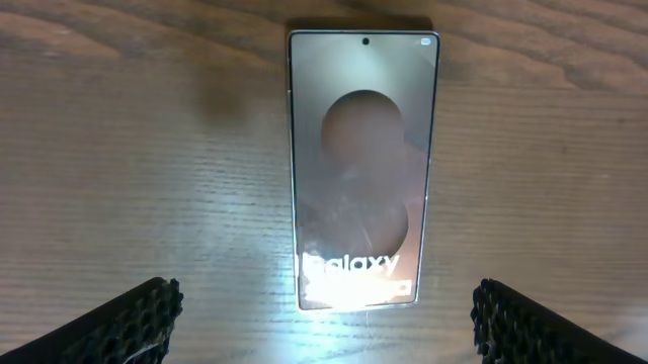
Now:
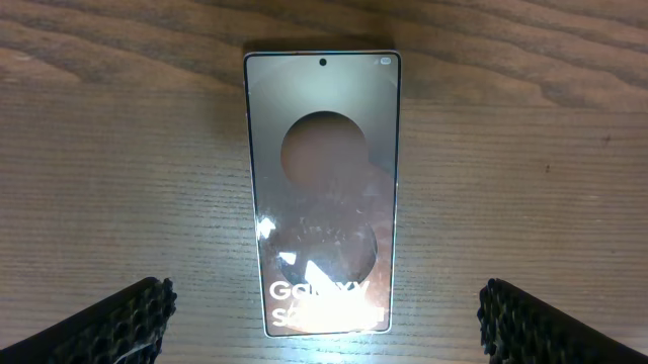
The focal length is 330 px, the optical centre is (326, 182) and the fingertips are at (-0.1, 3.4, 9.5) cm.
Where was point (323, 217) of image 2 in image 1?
[359, 193]
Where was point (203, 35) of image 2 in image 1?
[246, 12]
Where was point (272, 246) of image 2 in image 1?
[309, 222]
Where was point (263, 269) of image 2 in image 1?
[299, 245]
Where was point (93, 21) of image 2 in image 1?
out of view
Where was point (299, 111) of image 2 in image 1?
[340, 89]
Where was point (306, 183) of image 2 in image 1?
[344, 160]
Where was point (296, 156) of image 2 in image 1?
[336, 133]
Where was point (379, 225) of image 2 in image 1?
[411, 202]
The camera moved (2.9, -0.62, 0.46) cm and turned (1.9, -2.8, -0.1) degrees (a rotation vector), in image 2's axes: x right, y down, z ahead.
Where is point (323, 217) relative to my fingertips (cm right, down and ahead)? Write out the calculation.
Same point in image 1: (359, 193)
Lens distortion: small
With the camera's turn undone = (359, 193) rotated by (-1.9, 2.8, 0.1) degrees = (375, 204)
Disparity in x = 375 - 323 = 52 px
Pixels from centre = 375 - 326 = 49 px
Depth = (focal length * move right - pixels from centre * move ahead) / disparity = (330 * 2.9 - 49 * 0.46) / 52 = (957 - 22.54) / 52 = 934.46 / 52 = 18.0 cm
Right of the camera = (x - centre x) * depth / focal length = (323 - 326) * 18.0 / 330 = -0.2 cm
Down from the camera = (y - centre y) * depth / focal length = (217 - 182) * 18.0 / 330 = 1.9 cm
Offset = (right, down, depth) - fingertips = (-0.2, 1.9, 18.0) - (-0.1, 3.4, 9.5) = (-0.1, -1.5, 8.5) cm
Between the fingers? no
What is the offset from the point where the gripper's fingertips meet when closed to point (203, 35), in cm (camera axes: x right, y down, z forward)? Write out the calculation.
Same point in image 1: (246, 12)
Lens distortion: small
With the camera's turn undone = (246, 12) rotated by (-1.9, 2.8, 0.1) degrees = (264, 27)
Disparity in x = 264 - 203 = 61 px
Pixels from centre = 264 - 326 = -62 px
Depth = (focal length * move right - pixels from centre * move ahead) / disparity = (330 * 2.9 - (-62) * 0.46) / 61 = (957 - (-28.52)) / 61 = 985.52 / 61 = 16.2 cm
Right of the camera = (x - centre x) * depth / focal length = (203 - 326) * 16.2 / 330 = -6.0 cm
Down from the camera = (y - centre y) * depth / focal length = (35 - 182) * 16.2 / 330 = -7.2 cm
Offset = (right, down, depth) - fingertips = (-6.0, -7.2, 16.2) - (-0.1, 3.4, 9.5) = (-5.9, -10.6, 6.7) cm
Between the fingers? no
